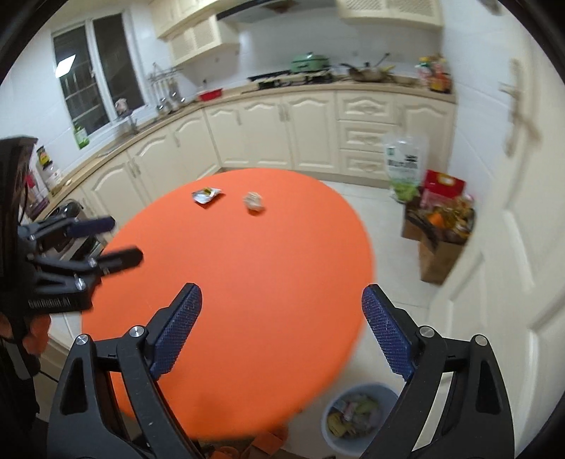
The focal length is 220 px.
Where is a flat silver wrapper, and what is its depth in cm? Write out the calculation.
Position in the image: (204, 198)
Edges: (194, 200), (221, 190)
Size in the image = √((221 − 194)² + (200 − 190)²) = 29 px
True size ≈ 6.4 cm
Depth = focal length × true size / size in the image = 220 × 6.4 / 29 = 48.6 cm
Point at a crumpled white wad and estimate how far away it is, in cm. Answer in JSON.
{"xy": [253, 201], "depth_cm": 38.1}
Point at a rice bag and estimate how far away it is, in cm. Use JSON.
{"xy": [405, 165], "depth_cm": 119.5}
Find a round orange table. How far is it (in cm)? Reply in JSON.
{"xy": [240, 282], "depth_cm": 27.8}
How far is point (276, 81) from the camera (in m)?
1.496
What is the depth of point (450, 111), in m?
0.879
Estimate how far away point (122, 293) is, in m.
0.291
